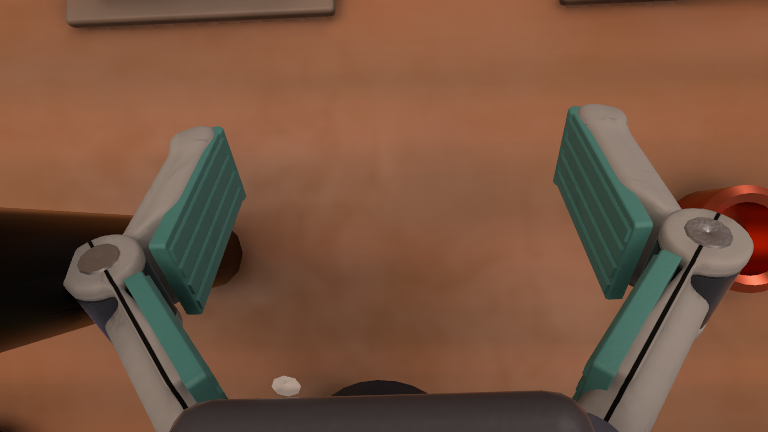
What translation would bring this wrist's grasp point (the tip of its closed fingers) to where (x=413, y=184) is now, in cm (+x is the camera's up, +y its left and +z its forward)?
(-0.3, -0.9, 6.4)

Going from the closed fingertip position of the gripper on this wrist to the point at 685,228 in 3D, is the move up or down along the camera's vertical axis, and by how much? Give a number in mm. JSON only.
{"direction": "down", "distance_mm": 18}

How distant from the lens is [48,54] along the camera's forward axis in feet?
0.676

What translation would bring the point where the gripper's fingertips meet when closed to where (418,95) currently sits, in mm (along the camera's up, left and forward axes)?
(33, -11, 65)

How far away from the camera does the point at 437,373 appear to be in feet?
0.647

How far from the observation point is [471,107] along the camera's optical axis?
0.200m

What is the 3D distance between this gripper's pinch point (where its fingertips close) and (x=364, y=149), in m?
0.067

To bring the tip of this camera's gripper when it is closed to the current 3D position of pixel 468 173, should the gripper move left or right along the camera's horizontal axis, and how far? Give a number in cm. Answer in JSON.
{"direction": "right", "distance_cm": 3.1}

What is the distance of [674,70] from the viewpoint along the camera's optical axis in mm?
198

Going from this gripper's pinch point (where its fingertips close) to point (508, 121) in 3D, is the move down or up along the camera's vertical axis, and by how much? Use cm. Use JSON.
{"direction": "up", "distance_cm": 2.2}

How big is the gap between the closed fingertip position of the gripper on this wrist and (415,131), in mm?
68

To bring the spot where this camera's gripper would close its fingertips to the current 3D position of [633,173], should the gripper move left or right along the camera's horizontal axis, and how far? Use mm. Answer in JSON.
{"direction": "right", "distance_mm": 50}

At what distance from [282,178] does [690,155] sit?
0.163m

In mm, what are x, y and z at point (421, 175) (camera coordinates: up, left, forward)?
(16, -15, 200)

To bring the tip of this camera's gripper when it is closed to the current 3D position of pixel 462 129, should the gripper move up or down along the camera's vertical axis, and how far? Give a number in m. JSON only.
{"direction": "up", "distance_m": 0.019}

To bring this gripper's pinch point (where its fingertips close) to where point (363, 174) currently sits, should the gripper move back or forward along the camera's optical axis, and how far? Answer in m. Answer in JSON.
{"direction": "forward", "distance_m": 0.065}

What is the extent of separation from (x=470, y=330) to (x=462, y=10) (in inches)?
5.09

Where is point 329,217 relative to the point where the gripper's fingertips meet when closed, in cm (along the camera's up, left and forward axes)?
(-1.6, 2.5, 6.5)

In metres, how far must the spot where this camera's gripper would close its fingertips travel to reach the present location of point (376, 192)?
0.065

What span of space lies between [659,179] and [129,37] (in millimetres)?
203
